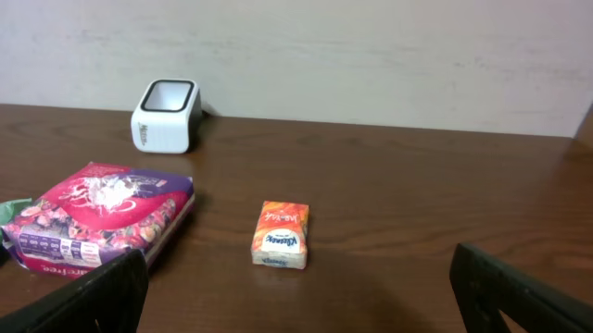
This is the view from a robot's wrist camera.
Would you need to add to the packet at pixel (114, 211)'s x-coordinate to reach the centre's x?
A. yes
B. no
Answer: A. yes
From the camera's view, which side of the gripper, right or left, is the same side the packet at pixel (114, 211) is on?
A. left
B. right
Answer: A. left
